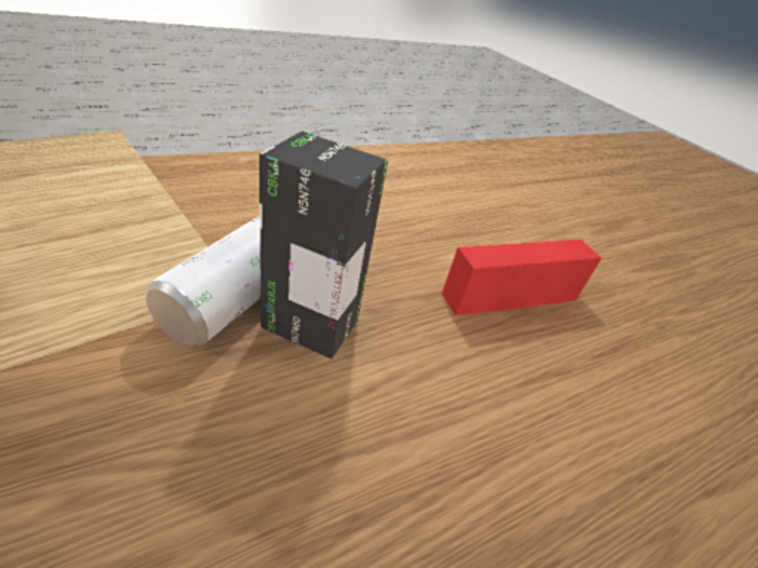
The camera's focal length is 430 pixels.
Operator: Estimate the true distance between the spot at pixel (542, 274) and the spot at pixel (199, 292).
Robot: 27.4cm
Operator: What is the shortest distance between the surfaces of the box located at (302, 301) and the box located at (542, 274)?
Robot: 8.6cm
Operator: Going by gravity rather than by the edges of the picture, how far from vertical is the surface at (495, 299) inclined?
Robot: 0°
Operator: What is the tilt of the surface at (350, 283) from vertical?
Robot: 0°
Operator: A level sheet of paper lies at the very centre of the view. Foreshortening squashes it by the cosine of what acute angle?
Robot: 51°
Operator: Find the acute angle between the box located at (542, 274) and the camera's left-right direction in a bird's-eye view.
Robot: 18°
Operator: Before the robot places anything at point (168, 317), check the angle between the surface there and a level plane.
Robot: 90°
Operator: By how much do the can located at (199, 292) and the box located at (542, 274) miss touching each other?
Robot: 11.8cm
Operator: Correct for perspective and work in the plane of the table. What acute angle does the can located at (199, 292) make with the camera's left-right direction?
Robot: 62°
